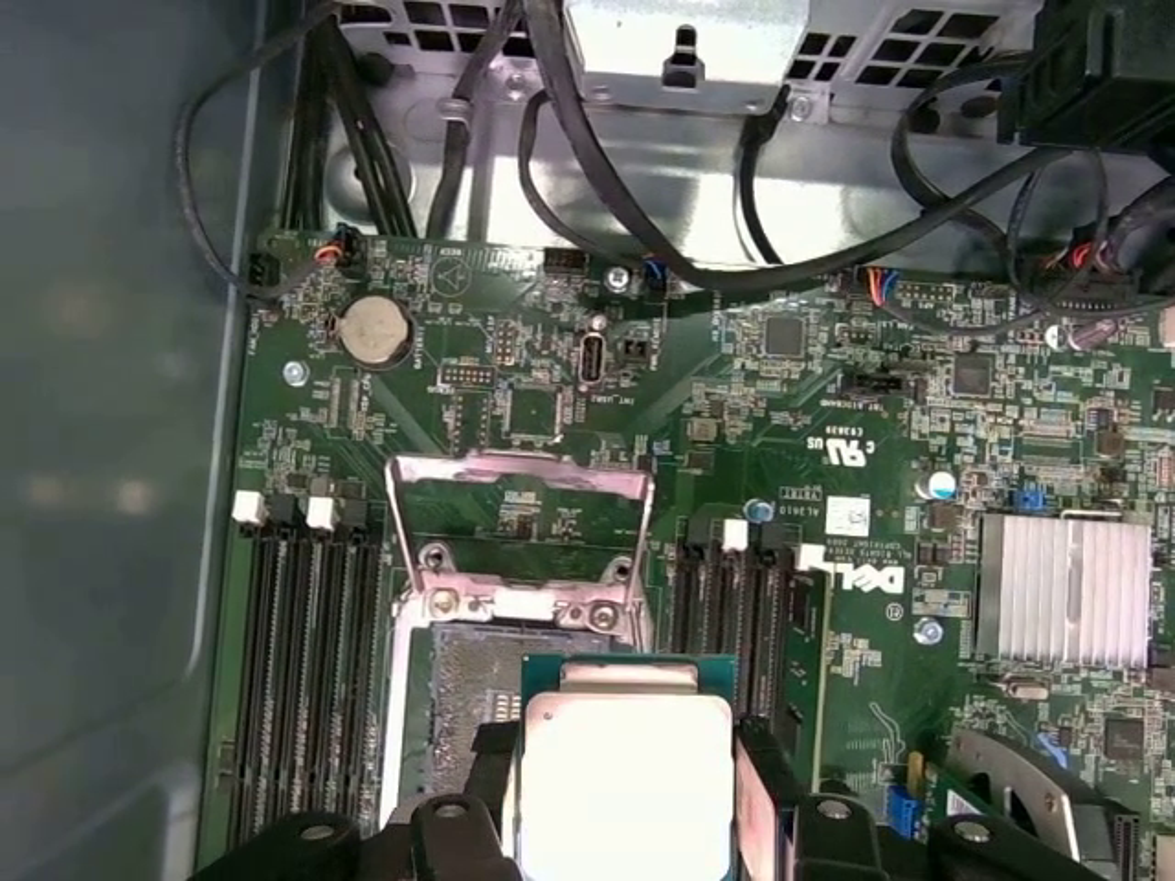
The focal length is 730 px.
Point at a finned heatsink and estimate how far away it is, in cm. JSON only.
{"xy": [1062, 582], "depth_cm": 20.7}
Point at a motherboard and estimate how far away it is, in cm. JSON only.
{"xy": [915, 524], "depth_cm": 21.8}
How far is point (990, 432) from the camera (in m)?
0.22
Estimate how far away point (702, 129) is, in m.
0.24
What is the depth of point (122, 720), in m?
0.18
